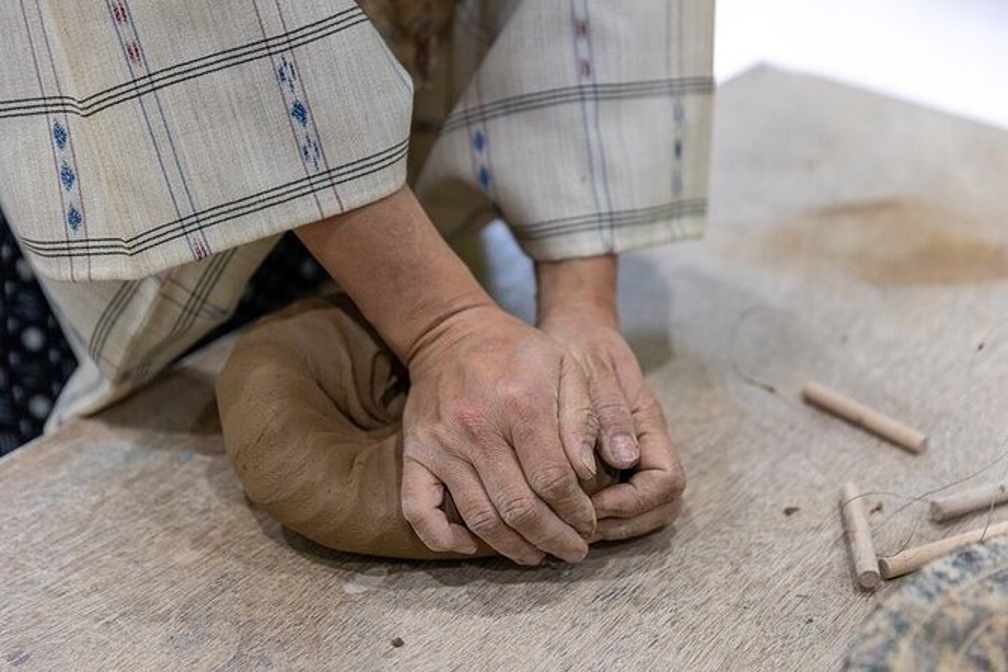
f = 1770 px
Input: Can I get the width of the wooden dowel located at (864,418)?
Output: 1.3 cm
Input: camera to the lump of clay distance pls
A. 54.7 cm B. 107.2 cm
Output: B
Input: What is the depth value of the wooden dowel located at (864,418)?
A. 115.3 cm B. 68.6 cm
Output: A
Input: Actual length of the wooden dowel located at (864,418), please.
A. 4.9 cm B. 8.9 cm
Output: B
